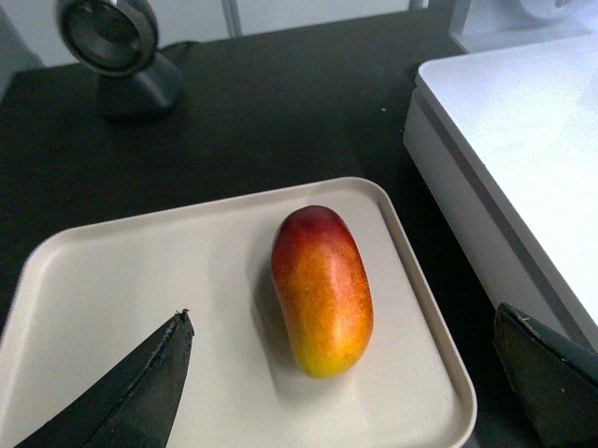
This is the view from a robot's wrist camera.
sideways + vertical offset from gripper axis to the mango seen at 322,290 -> 0.1 centimetres to the right / 7.0 centimetres down
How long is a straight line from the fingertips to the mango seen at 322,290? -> 11.8 centimetres
